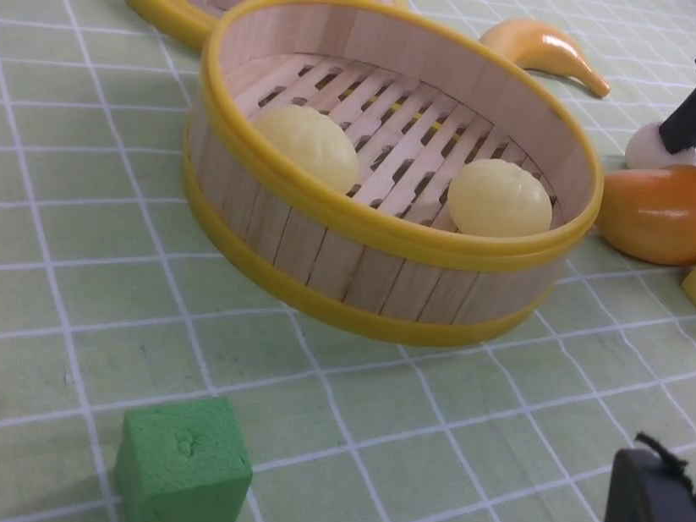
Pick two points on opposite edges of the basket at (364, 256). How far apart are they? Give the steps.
True span ≈ 18.8 cm
Edge pixels: (197, 92), (565, 254)
Span in the image = √((565 - 197)² + (254 - 92)²) = 402 px
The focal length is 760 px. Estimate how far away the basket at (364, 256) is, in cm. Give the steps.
Depth = focal length × true span / span in the image = 760 × 18.8 / 402 = 35.5 cm
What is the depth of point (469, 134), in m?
0.470
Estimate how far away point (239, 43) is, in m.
0.408
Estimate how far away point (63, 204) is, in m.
0.352
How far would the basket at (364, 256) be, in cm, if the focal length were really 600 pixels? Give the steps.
Depth = focal length × true span / span in the image = 600 × 18.8 / 402 = 28.1 cm
